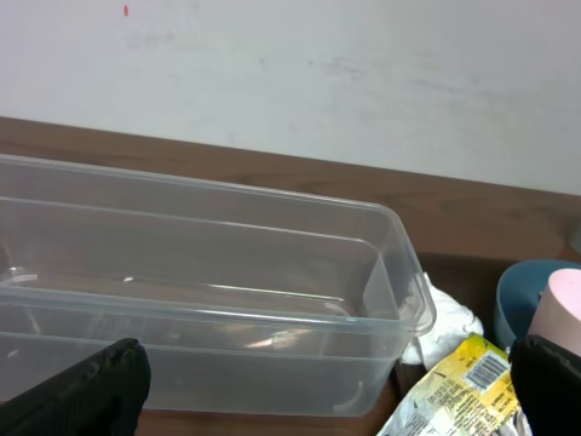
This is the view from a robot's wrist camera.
The point at (79, 156) — depth? In inches, please. Digits only. 20.5
Camera distance of the point at (321, 231)? In inches, please. Digits only. 12.5
distance camera the point at (101, 233)
In inches, please. Digits only. 12.6
What is the true 3D distance from the point at (310, 268) to the point at (95, 379)? In inches, please. Digits only. 10.4
